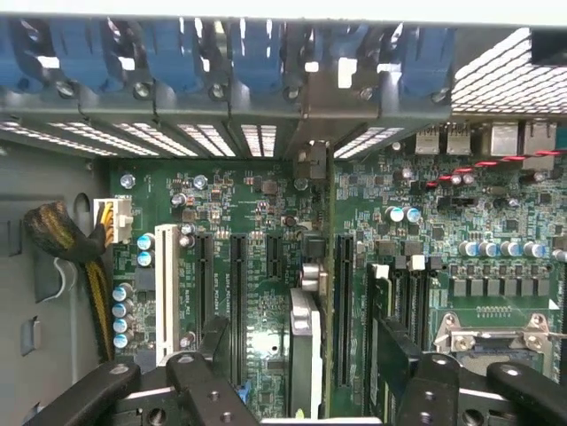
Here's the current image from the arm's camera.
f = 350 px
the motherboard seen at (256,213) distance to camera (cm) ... 20.7
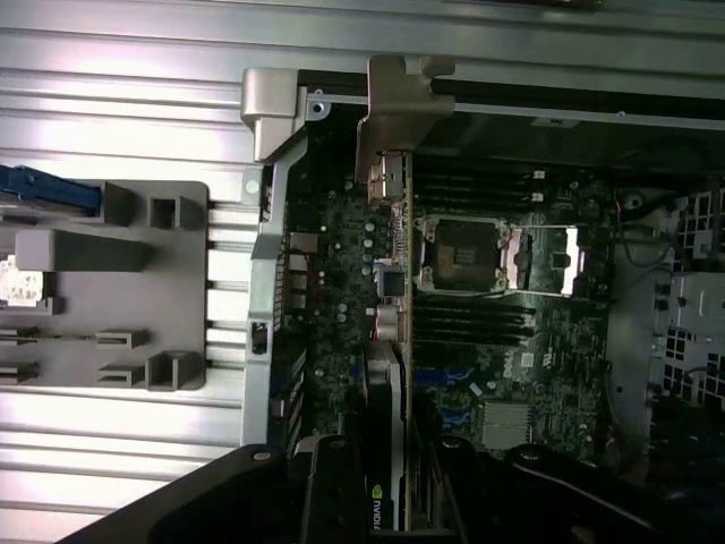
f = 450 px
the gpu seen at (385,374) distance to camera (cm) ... 14.5
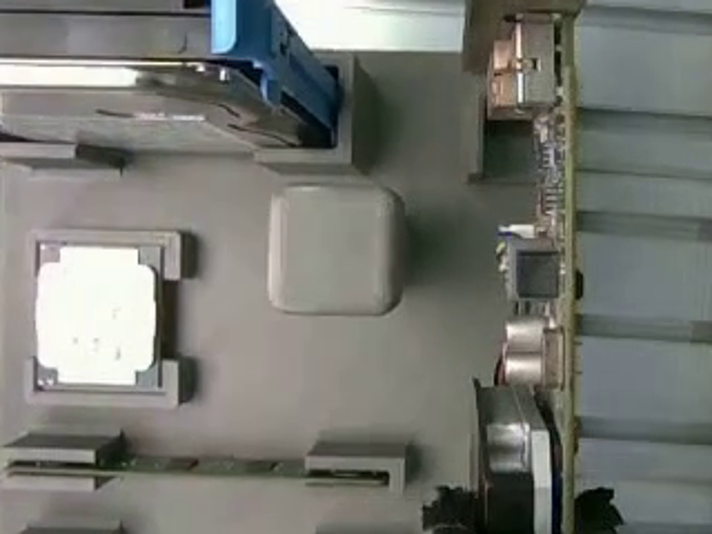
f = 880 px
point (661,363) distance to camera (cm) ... 32.8
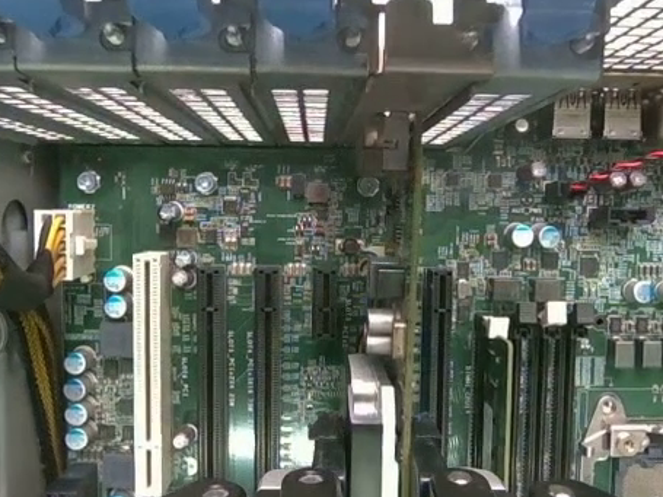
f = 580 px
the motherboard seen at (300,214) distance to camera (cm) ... 21.1
